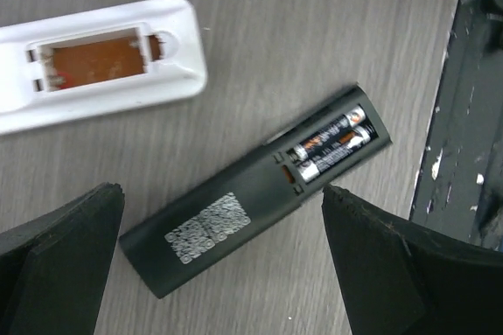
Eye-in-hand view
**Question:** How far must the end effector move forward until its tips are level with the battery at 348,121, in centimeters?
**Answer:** 4.4

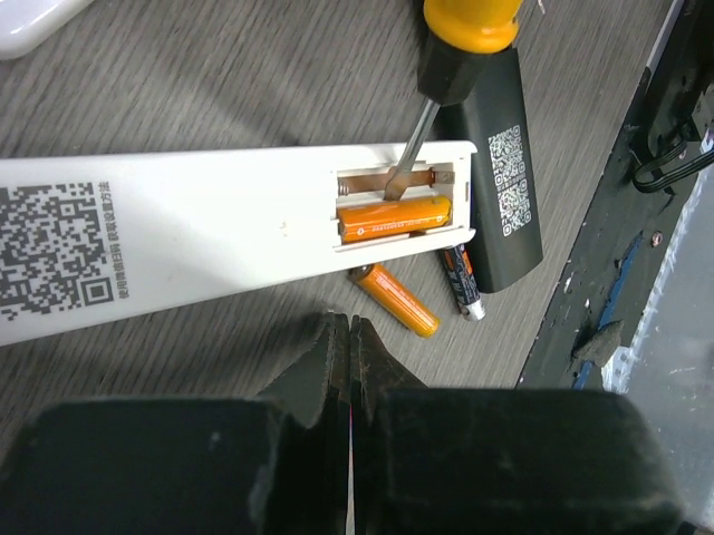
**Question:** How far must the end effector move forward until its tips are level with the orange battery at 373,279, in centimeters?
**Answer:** 1.1

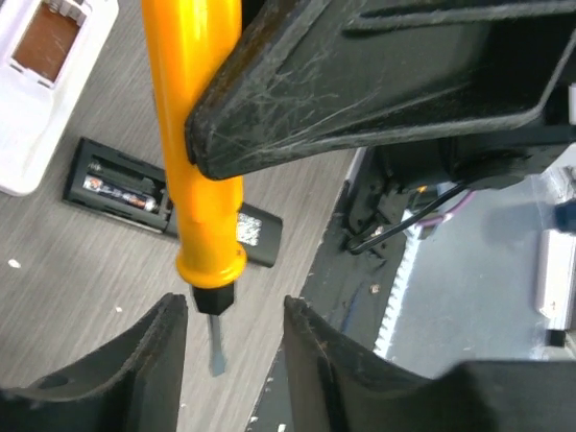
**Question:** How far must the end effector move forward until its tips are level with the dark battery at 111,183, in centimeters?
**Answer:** 10.1

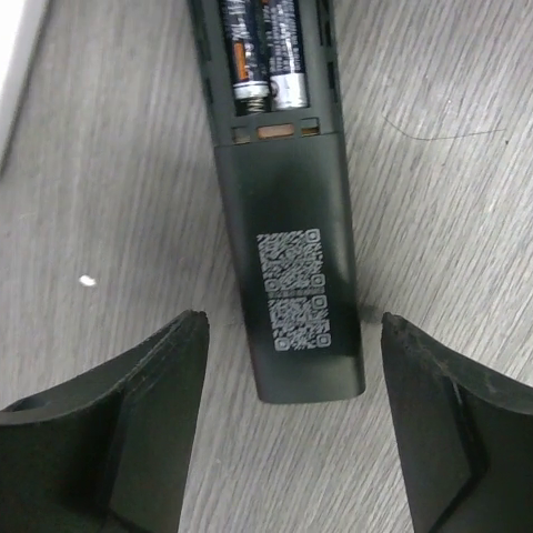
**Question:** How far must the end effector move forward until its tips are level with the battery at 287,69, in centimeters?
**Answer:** 3.4

